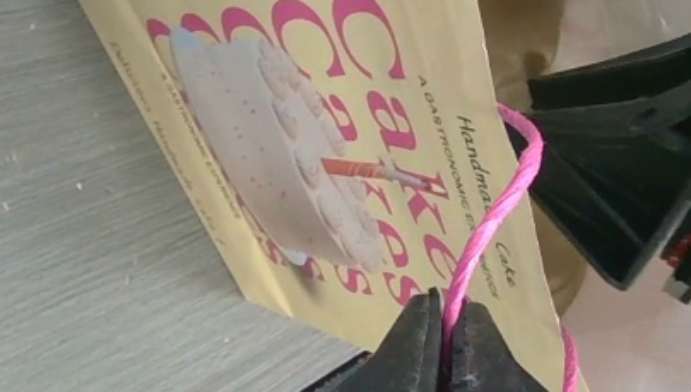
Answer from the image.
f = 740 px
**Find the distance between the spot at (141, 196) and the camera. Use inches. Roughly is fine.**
It's about 16 inches away.

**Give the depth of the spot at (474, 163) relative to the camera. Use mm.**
It's 219 millimeters away.

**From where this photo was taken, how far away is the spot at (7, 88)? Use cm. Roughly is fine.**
I'd estimate 37 centimeters.

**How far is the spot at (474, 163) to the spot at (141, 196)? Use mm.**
About 244 millimeters apart.

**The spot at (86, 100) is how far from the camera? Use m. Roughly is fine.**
0.39 meters from the camera.

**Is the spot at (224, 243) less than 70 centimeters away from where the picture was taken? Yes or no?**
Yes

